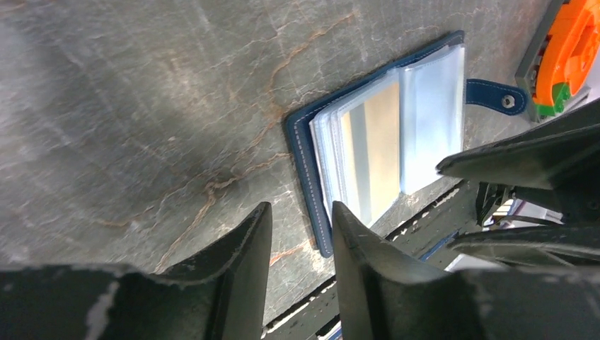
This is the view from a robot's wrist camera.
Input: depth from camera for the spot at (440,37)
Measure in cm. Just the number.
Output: 21.2
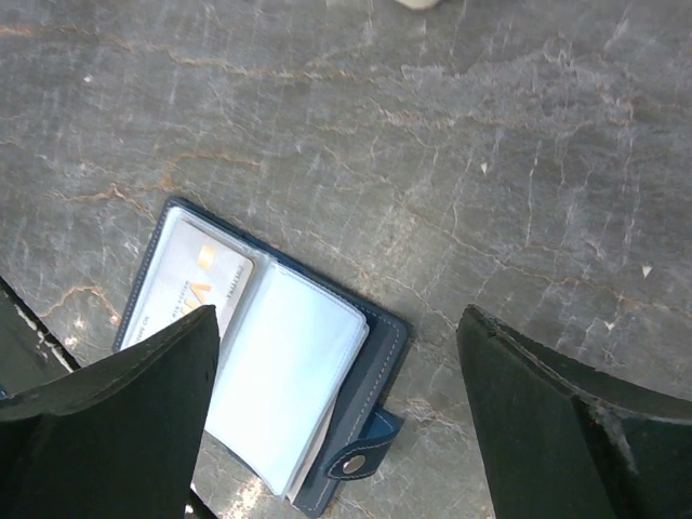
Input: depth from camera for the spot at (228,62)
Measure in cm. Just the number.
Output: 25.9
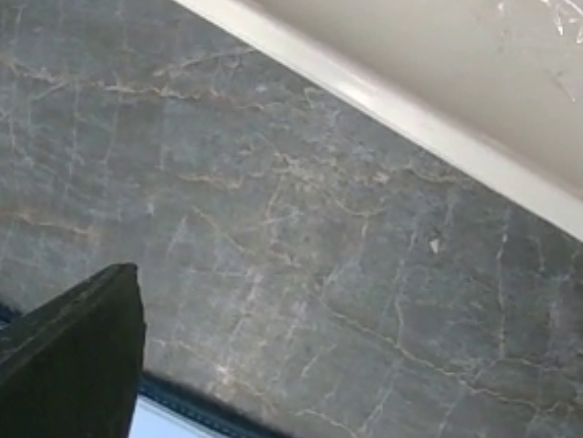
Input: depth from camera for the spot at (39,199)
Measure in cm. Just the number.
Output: 30.3
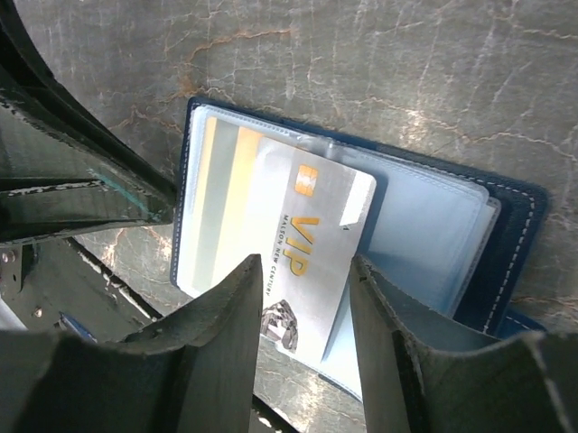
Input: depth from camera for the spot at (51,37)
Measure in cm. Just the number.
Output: 26.9
